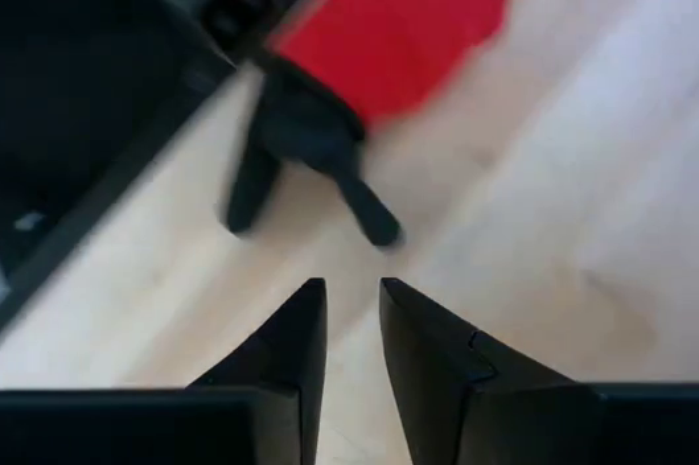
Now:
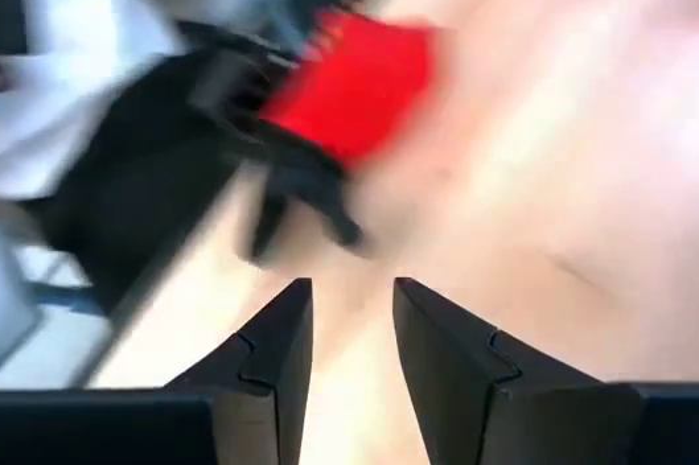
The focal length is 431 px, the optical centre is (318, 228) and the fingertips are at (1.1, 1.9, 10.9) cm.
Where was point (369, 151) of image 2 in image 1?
[398, 113]
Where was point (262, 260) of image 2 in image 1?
[247, 230]
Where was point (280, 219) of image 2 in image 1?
[274, 183]
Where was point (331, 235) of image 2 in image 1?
[338, 209]
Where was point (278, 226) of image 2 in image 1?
[271, 191]
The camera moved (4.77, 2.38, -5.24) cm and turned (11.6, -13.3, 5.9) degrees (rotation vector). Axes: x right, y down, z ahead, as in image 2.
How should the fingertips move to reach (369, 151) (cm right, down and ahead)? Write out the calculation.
In image 1: (398, 113)
Lens distortion: small
Corrected for the turn = (398, 113) rotated by (-11.6, 13.3, -5.9) degrees = (495, 185)
Disparity in x = 495 - 369 = 126 px
Pixels from centre = 495 - 318 = 177 px
Depth = (focal length * move right - pixels from centre * move ahead) / disparity = (431 * 4.77 - 177 * (-5.24)) / 126 = (2055.87 - (-927.48)) / 126 = 2983.35 / 126 = 23.7 cm
Right of the camera = (x - centre x) * depth / focal length = (369 - 318) * 23.7 / 431 = 2.8 cm
Down from the camera = (y - centre y) * depth / focal length = (151 - 228) * 23.7 / 431 = -4.2 cm
Offset = (right, down, depth) - fingertips = (2.8, -4.2, 23.7) - (1.1, 1.9, 10.9) = (1.7, -6.1, 12.8) cm
Between the fingers? no
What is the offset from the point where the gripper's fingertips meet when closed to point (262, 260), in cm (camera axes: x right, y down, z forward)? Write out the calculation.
In image 1: (247, 230)
Lens distortion: small
Corrected for the turn = (247, 230) rotated by (-11.6, 13.3, -5.9) degrees = (353, 321)
Disparity in x = 353 - 262 = 91 px
Pixels from centre = 353 - 318 = 35 px
Depth = (focal length * move right - pixels from centre * move ahead) / disparity = (431 * 4.77 - 35 * (-5.24)) / 91 = (2055.87 - (-183.4)) / 91 = 2239.27 / 91 = 24.6 cm
Right of the camera = (x - centre x) * depth / focal length = (262 - 318) * 24.6 / 431 = -3.2 cm
Down from the camera = (y - centre y) * depth / focal length = (260 - 228) * 24.6 / 431 = 1.8 cm
Offset = (right, down, depth) - fingertips = (-3.2, 1.8, 24.6) - (1.1, 1.9, 10.9) = (-4.3, -0.1, 13.7) cm
Between the fingers? no
